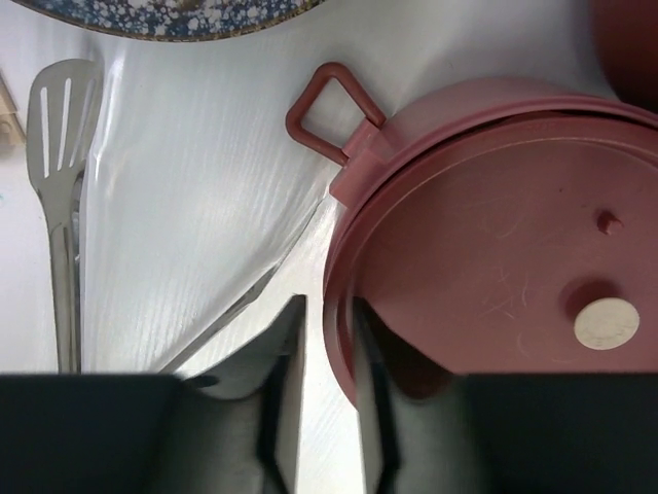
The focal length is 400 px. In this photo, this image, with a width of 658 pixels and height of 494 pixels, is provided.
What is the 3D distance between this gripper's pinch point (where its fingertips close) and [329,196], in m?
0.072

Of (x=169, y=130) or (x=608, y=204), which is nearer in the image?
(x=608, y=204)

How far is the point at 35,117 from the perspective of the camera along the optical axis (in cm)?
19.7

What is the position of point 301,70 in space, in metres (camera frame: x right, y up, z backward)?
(-0.014, 0.079, -0.176)

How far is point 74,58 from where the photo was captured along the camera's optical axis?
0.182 meters

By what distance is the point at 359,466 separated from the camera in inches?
12.01

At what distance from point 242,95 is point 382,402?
154 mm

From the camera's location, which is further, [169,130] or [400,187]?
[169,130]

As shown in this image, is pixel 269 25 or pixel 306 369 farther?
pixel 306 369

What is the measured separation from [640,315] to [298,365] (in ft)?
0.411

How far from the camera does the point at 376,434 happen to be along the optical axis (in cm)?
9.0

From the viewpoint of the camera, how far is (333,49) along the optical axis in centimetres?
17.1

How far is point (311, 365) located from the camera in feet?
0.853

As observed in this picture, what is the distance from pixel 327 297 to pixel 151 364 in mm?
184

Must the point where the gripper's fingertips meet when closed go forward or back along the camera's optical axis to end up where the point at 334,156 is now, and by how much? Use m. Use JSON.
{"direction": "forward", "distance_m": 0.038}

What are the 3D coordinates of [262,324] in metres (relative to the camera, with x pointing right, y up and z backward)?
(-0.043, -0.045, -0.247)

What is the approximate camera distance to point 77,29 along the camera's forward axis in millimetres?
176

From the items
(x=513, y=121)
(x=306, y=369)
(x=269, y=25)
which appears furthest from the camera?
(x=306, y=369)

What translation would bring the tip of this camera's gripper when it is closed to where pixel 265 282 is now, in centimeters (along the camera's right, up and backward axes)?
(-3.7, 0.2, -8.2)

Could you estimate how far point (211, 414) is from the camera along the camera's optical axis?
0.045 meters

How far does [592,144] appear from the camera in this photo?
11.8 cm

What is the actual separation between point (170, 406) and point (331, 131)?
16.5 centimetres

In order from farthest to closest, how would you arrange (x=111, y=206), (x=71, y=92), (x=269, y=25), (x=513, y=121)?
(x=111, y=206)
(x=71, y=92)
(x=269, y=25)
(x=513, y=121)

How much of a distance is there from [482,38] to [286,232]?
0.415 ft

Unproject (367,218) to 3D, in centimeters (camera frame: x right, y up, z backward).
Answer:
(1.1, 1.1, -13.0)

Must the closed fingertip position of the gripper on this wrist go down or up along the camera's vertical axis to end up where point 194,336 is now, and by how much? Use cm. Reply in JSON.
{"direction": "down", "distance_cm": 3.5}

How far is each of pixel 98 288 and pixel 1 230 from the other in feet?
0.202
